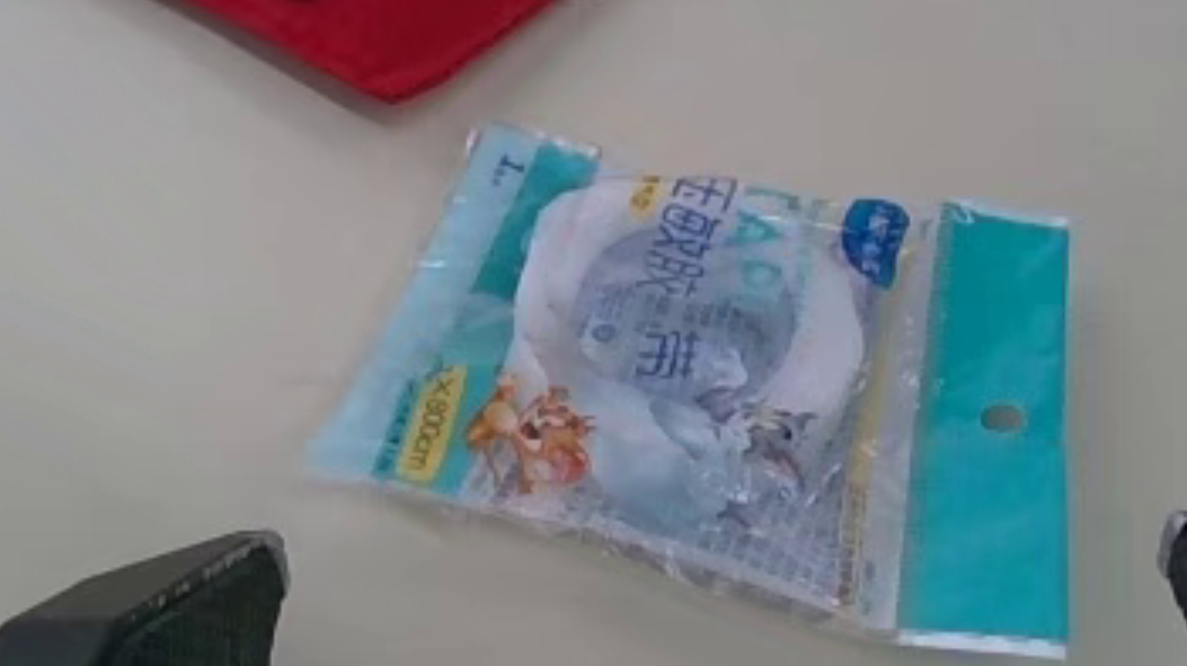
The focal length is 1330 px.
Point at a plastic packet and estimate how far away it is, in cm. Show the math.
Position in the image: (762, 390)
Endpoints: (387, 331), (1064, 445)
Apparent span = sqrt((1064 - 387)**2 + (445 - 331)**2) = 687 px
Real span ~ 9.1 cm
Depth = focal length * real span / apparent span = 1330 * 9.1 / 687 = 17.6 cm
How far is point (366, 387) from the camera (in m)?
0.179
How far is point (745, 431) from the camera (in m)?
0.168
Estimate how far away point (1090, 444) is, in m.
0.187
